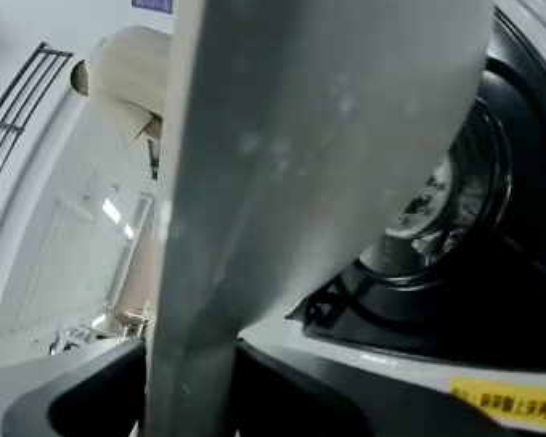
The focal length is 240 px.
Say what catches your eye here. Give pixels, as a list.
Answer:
- burner (468, 217)

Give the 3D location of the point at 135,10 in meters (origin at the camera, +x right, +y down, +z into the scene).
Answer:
(-1.178, -2.160, 1.744)

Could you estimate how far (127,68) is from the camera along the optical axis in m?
0.728

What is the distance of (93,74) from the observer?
718 mm

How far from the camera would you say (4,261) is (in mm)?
1368

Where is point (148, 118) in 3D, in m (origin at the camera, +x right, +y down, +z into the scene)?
(-0.457, -0.403, 0.815)

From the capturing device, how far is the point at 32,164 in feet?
5.375

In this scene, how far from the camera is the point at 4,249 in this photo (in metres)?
1.383

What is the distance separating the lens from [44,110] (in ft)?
5.698

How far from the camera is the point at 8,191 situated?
142.7 centimetres

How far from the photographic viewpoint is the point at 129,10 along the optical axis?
5.663ft
